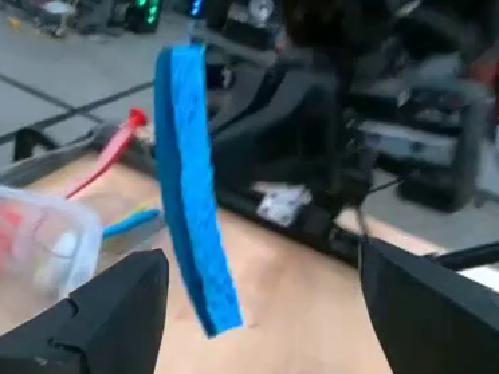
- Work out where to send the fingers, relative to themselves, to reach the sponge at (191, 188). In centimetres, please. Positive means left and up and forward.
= +2.0, +0.1, +4.4
